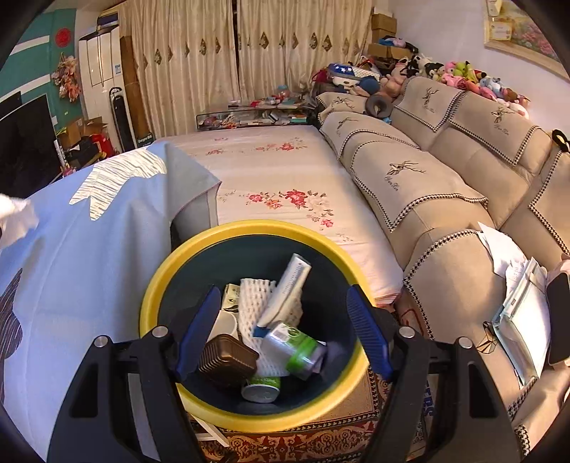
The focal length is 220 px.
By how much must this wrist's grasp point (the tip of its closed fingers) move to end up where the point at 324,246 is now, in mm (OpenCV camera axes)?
(46, -22, 120)

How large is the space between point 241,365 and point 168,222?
0.671 ft

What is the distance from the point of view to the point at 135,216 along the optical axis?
21.8 cm

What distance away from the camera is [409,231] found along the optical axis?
27.54 inches

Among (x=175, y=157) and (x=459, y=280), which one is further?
(x=459, y=280)

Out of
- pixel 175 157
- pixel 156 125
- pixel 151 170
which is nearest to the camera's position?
pixel 151 170

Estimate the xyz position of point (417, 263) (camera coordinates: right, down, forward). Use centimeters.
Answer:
(44.1, 10.0, 61.7)

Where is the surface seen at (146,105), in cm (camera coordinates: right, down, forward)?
(-170.2, -158.6, 199.3)

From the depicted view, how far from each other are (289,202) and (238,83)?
202.5 centimetres

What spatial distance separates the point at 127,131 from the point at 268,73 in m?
1.756

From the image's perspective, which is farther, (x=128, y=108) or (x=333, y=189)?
(x=128, y=108)

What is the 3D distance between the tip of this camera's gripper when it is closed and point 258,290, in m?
0.168

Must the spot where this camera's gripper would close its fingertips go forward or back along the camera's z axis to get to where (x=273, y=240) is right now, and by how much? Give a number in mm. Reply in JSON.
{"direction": "forward", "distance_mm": 146}

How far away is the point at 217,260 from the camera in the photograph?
10.81 inches

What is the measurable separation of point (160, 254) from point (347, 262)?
218 mm

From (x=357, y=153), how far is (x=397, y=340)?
120.1cm

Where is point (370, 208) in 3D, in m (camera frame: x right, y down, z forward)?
(0.461, -0.130, 1.082)

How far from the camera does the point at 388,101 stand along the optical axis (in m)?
1.512

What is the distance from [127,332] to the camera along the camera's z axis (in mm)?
139

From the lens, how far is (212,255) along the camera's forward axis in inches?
10.55

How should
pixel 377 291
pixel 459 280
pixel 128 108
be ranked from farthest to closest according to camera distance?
1. pixel 128 108
2. pixel 377 291
3. pixel 459 280

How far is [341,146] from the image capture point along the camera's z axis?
4.312 feet

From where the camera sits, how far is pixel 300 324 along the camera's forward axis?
0.324 metres

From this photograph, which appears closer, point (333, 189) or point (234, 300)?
point (234, 300)

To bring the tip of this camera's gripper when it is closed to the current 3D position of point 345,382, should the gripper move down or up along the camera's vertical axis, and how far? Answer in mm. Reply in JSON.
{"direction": "down", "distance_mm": 81}

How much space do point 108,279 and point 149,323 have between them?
5.9 centimetres

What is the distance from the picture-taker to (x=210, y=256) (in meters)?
0.266
